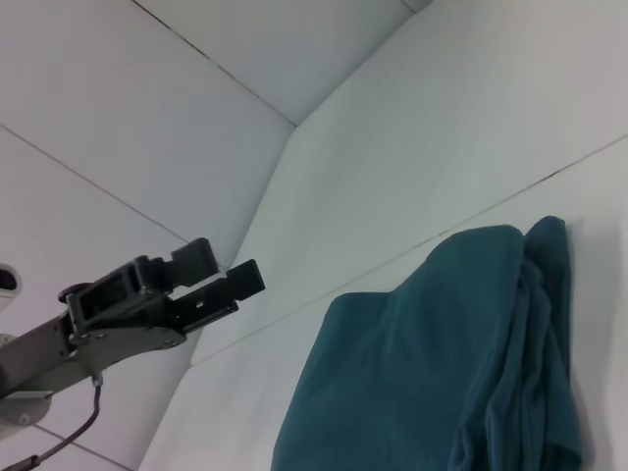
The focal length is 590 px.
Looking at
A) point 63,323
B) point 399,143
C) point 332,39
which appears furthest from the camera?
point 332,39

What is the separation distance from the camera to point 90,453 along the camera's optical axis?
34.87 inches

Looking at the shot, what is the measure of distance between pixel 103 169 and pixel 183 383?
39.6 cm

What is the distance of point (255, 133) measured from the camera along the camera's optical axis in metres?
1.241

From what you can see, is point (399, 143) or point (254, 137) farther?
point (254, 137)

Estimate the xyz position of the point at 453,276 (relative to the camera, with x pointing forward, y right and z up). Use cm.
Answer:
(40.1, 9.0, -2.5)

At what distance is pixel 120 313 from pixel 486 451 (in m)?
0.258

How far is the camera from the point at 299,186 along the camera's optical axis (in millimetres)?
1030

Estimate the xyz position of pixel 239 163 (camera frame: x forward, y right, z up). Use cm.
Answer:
(119.9, -16.1, 15.2)

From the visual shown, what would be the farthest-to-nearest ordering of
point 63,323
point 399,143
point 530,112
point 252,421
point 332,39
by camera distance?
point 332,39
point 399,143
point 252,421
point 530,112
point 63,323

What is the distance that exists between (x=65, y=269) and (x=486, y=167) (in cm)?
69.9

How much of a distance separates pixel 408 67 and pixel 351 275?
1.321 feet

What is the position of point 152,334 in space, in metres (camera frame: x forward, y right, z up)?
(0.459, -0.128, -0.074)

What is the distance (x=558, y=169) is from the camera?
449 millimetres

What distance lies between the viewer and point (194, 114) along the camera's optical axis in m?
1.172

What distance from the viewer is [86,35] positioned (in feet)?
3.583

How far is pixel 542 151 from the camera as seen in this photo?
18.92 inches

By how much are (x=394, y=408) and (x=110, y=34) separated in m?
0.973

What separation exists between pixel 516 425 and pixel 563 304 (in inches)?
3.58

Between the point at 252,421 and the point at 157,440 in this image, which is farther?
the point at 157,440

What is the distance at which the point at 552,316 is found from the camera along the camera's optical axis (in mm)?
362

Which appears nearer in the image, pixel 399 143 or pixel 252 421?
pixel 252 421

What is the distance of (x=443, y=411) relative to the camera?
0.368 m
